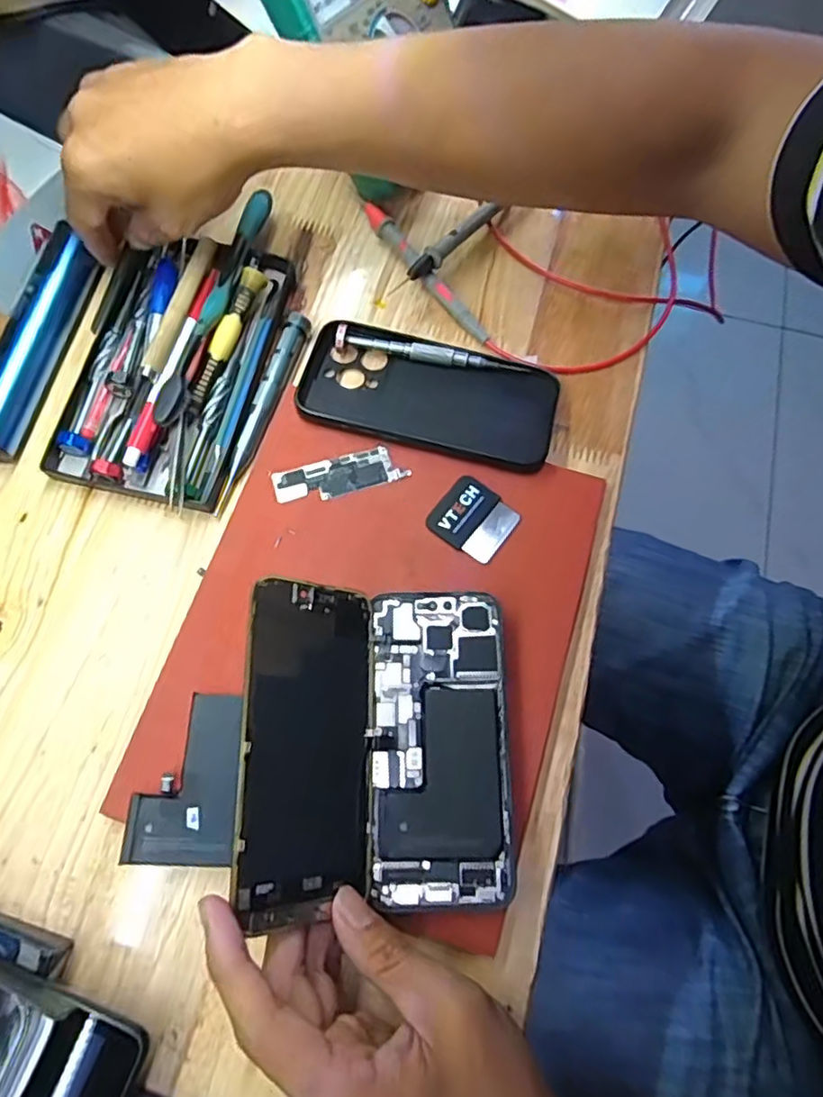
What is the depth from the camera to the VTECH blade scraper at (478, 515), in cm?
34.3
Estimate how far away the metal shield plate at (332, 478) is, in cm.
35.2
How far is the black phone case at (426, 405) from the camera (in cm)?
36.7
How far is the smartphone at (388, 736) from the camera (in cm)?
28.8
